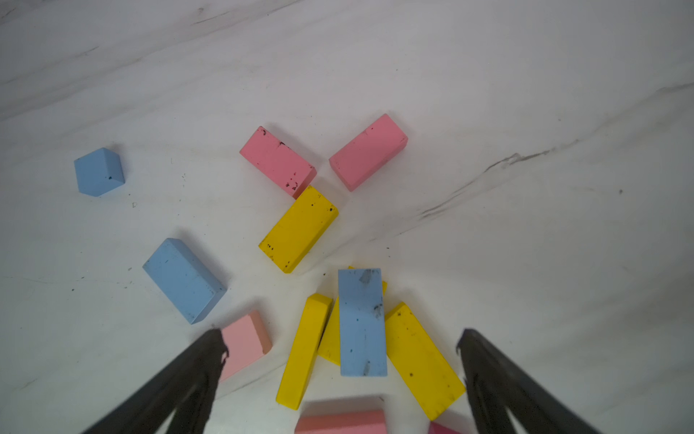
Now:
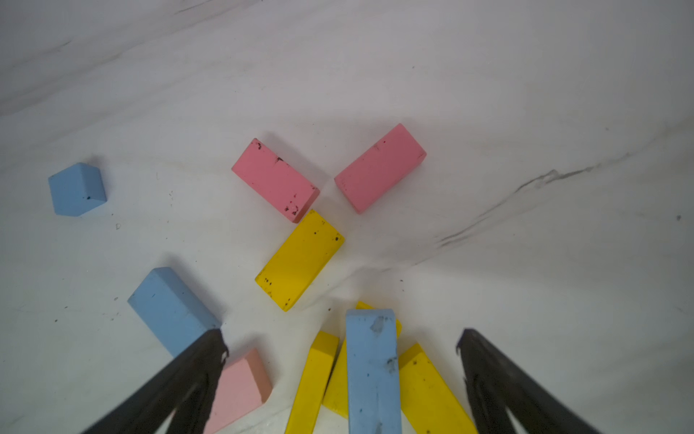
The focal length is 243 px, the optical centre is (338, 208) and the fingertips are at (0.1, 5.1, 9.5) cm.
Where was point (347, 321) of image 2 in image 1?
[339, 278]
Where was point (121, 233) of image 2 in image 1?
[137, 211]
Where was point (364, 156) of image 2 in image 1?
[355, 140]
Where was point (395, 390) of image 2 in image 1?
[381, 334]
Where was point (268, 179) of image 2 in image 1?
[272, 160]
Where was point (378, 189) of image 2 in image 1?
[366, 167]
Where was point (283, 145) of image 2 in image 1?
[284, 133]
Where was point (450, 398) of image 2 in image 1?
[430, 344]
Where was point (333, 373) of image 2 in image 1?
[327, 326]
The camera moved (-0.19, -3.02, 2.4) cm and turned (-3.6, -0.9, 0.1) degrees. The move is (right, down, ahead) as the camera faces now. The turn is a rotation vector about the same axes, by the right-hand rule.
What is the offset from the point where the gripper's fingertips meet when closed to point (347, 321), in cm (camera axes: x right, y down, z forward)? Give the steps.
Match in image 1: (339, 278)
Lens distortion: small
Corrected for the turn = (339, 278) rotated by (3.6, 0.9, -0.1) degrees = (343, 262)
Disparity in y = 262 − 321 = -59 px
Pixels from centre = 262 − 208 = 54 px
Depth = (focal length × move down − pixels from centre × move ahead) / disparity = (243 × (-3.02) − 54 × 2.4) / (-59) = (-733.86 − 129.6) / (-59) = -863.46 / (-59) = 14.6 cm
Right of the camera ≈ 0.5 cm
Down from the camera ≈ 6.3 cm
From the fingertips = (right, down, depth) − fingertips = (0.5, 6.3, 14.6) − (0.1, 5.1, 9.5) = (0.4, 1.2, 5.1) cm
Is that point where the fingertips would close? no
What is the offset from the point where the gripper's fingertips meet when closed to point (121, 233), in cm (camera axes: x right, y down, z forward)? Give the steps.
Match in image 1: (137, 211)
Lens distortion: small
Corrected for the turn = (137, 211) rotated by (3.6, 0.9, -0.1) degrees = (143, 196)
Disparity in y = 196 − 233 = -37 px
Pixels from centre = 196 − 208 = -12 px
Depth = (focal length × move down − pixels from centre × move ahead) / disparity = (243 × (-3.02) − (-12) × 2.4) / (-37) = (-733.86 − (-28.8)) / (-37) = -705.06 / (-37) = 19.1 cm
Right of the camera = (x − centre x) × depth / focal length = (121 − 338) × 19.1 / 243 = -17.1 cm
Down from the camera = (y − centre y) × depth / focal length = (233 − 208) × 19.1 / 243 = 2.0 cm
From the fingertips = (right, down, depth) − fingertips = (-17.1, 2.0, 19.1) − (0.1, 5.1, 9.5) = (-17.2, -3.1, 9.6) cm
Is that point where the fingertips would close? no
